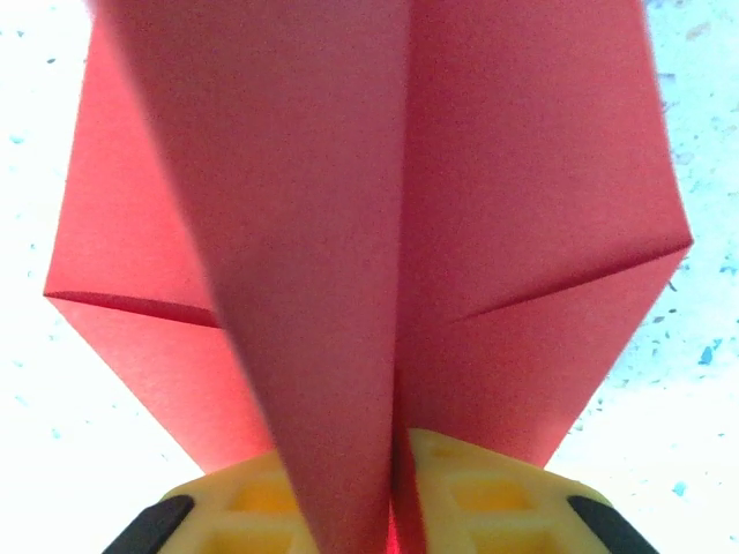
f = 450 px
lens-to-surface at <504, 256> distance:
7.3 centimetres
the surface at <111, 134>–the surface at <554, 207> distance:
7.0 centimetres
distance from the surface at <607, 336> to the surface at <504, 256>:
2.6 centimetres
